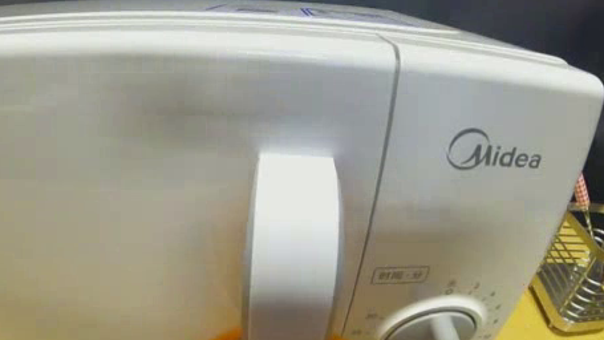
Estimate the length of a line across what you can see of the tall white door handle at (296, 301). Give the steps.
Real span ≈ 2.1 cm
Endpoints: (245, 299), (333, 304)
Apparent span = √((333 - 245)² + (304 - 299)²) = 88 px
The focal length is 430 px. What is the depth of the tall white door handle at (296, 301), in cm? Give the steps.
Distance = focal length × real span / apparent span = 430 × 2.1 / 88 = 10.3 cm
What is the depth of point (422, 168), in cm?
11.2
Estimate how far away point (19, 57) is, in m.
0.098
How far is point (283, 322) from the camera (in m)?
0.102
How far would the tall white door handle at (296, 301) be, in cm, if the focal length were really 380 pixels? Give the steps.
Distance = focal length × real span / apparent span = 380 × 2.1 / 88 = 9.1 cm
